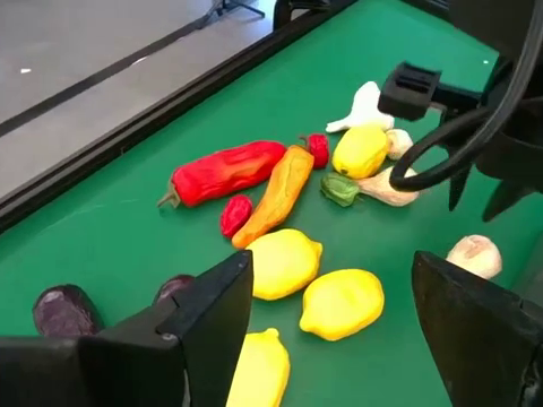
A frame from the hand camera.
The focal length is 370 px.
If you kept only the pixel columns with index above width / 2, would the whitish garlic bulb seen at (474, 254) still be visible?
Yes.
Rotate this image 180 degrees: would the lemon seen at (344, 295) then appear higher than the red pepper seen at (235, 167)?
Yes.
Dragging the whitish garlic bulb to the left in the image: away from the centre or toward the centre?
Toward the centre.
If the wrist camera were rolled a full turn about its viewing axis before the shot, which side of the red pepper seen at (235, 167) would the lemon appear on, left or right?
Right.
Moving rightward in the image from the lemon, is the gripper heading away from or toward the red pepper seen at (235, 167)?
Away from.
